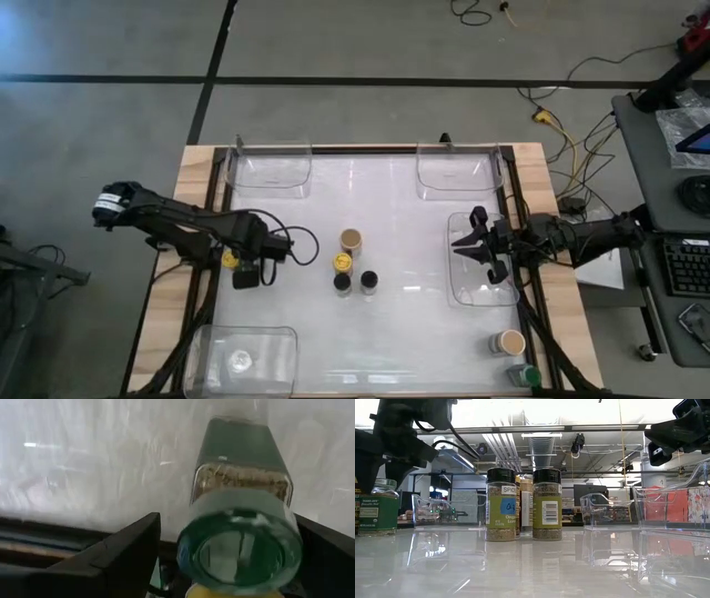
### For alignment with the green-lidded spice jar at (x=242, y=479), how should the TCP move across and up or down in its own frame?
0.7 cm right, 2.3 cm up

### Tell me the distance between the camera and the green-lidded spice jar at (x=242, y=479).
approx. 9.7 cm

